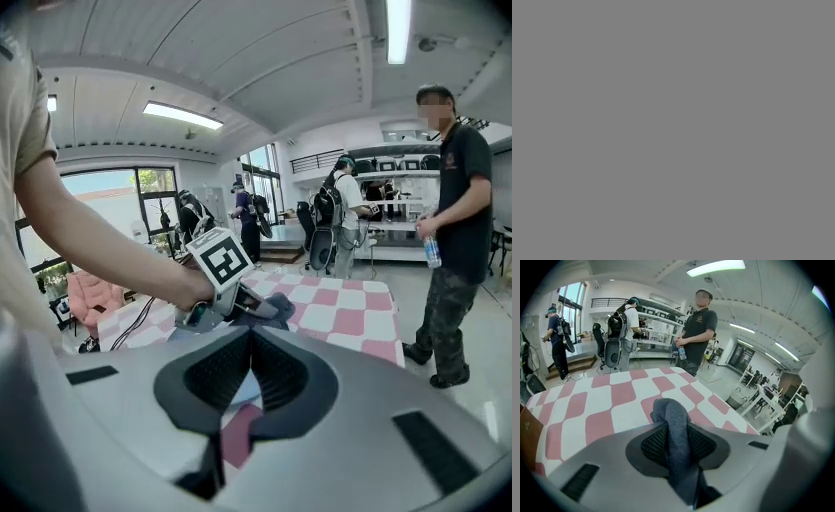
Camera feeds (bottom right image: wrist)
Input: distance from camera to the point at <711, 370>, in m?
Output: The depth is 3.642 m.
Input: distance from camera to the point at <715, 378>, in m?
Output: The depth is 2.873 m.
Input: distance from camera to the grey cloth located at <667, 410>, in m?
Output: The depth is 0.096 m.
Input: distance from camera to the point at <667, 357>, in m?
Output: The depth is 2.971 m.
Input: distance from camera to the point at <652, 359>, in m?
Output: The depth is 2.634 m.
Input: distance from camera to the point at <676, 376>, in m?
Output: The depth is 0.329 m.
